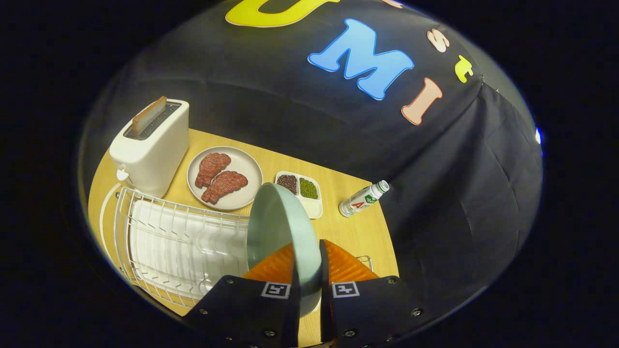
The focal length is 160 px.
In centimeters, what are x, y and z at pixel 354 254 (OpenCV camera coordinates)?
(13.2, 27.6, 44.8)

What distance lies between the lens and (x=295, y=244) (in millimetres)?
99

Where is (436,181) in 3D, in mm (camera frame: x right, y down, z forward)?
(697, 9, 702)

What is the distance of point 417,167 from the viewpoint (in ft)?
2.589

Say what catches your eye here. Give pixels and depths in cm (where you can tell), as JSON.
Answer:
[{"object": "wire basket", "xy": [365, 262]}, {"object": "pale green plate", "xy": [275, 227]}, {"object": "white wire dish rack", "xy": [179, 246]}, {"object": "bottle", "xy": [362, 199], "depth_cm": 45.8}, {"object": "grey plate", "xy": [246, 166], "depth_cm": 42.2}, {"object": "white toaster", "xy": [150, 147]}]

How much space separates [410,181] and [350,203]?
22.45 inches

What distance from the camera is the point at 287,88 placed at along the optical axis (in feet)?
1.359

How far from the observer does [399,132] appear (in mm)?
646

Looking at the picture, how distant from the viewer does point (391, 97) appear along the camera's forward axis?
1.591ft

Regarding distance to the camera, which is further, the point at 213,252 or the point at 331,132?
the point at 331,132

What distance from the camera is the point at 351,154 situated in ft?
2.376

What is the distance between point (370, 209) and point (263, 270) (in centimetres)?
61.1

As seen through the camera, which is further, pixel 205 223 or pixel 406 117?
pixel 406 117

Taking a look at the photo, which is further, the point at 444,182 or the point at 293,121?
the point at 444,182

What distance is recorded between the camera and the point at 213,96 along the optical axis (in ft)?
1.189

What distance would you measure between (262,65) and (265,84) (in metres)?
0.081

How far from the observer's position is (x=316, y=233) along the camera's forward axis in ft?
1.404

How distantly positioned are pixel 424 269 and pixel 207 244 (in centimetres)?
106.7
